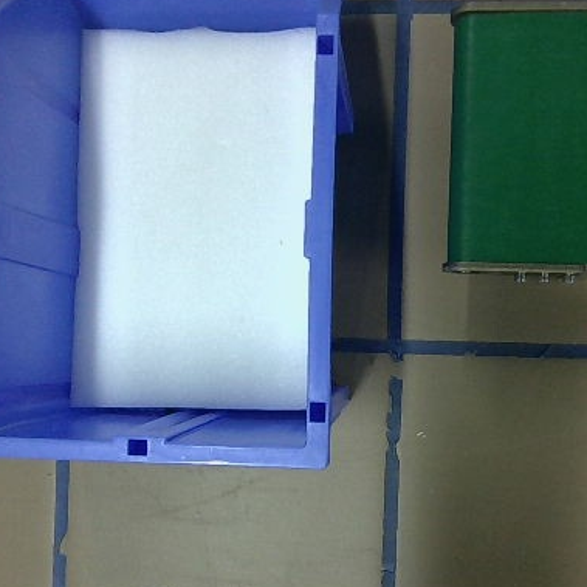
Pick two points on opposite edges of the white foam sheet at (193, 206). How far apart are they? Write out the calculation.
Real size ~ 25.2 cm
Edge pixels: (188, 405), (198, 29)
Size in pixels = sqrt((198 - 188)**2 + (405 - 29)**2) = 376 px
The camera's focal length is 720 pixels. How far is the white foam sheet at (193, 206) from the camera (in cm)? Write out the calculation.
Depth = focal length * real size / size in pixels = 720 * 25.2 / 376 = 48.3 cm
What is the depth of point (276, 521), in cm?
51.4
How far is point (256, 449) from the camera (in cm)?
37.0
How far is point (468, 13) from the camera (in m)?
0.43
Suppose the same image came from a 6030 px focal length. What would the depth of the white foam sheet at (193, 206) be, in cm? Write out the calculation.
Depth = focal length * real size / size in pixels = 6030 * 25.2 / 376 = 404.1 cm
